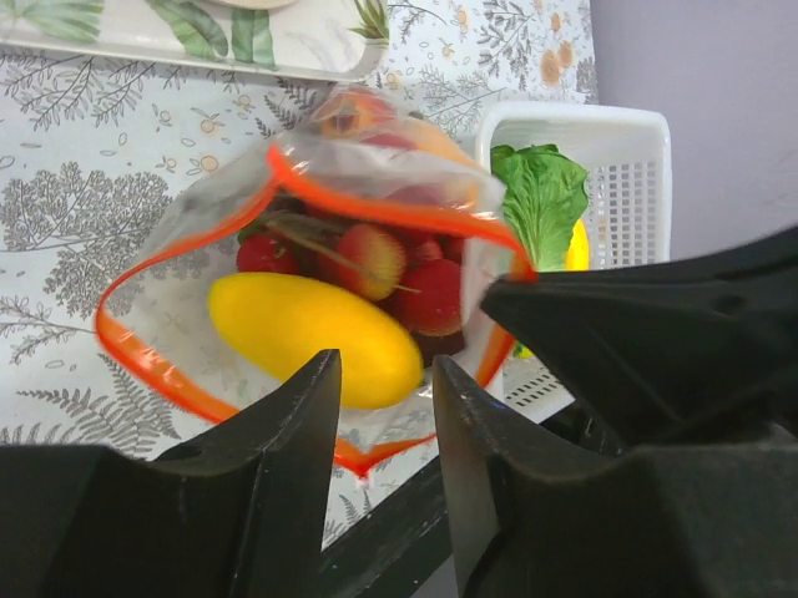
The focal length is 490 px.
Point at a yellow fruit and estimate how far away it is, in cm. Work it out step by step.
Pixel: (278, 318)
Edge pixels: (209, 295), (421, 378)
Span in the image = sqrt((421 - 209)^2 + (378 - 295)^2) = 228 px
Actual span: about 11.5 cm
Distance from the camera = focal length * actual span / span in the image = 490 * 11.5 / 228 = 24.7 cm
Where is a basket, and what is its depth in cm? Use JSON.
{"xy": [621, 143], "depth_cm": 55.6}
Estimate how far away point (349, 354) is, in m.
0.224
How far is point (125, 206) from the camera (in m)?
0.292
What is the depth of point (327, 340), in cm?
22.5
